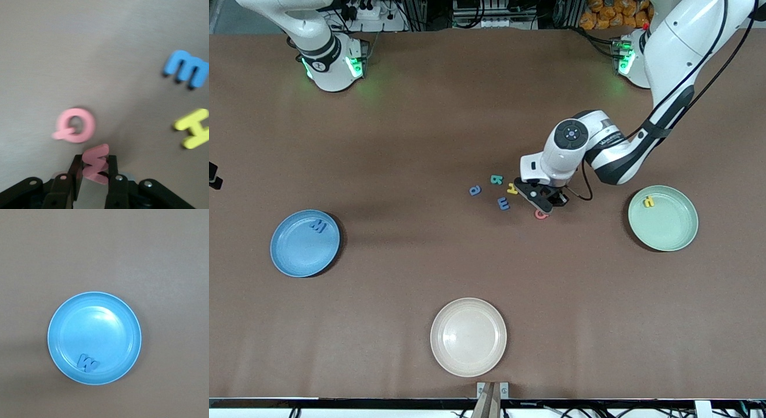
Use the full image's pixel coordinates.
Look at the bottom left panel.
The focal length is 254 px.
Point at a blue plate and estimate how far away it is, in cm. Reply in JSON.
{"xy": [114, 321], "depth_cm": 54.5}
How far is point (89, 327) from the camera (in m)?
0.549
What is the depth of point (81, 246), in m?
0.541
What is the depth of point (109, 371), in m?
0.550
